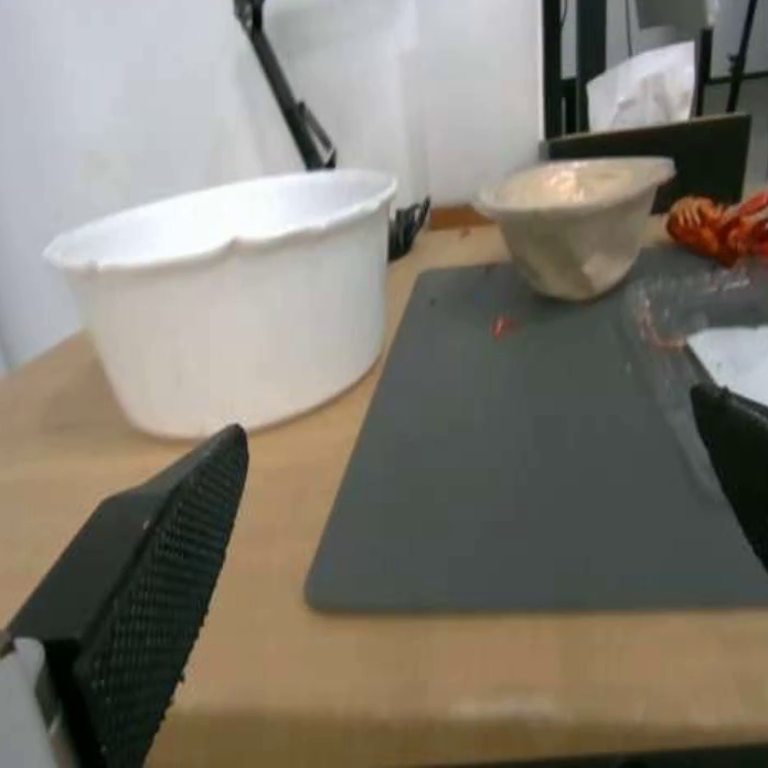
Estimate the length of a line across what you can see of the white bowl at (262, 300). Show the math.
True size: about 18.0 cm
Opposite edges: (92, 340), (385, 273)
Apparent size = sqrt((385 - 92)^2 + (340 - 273)^2) = 301 px
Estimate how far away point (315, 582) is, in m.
0.22
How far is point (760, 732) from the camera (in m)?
0.15
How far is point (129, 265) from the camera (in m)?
0.27
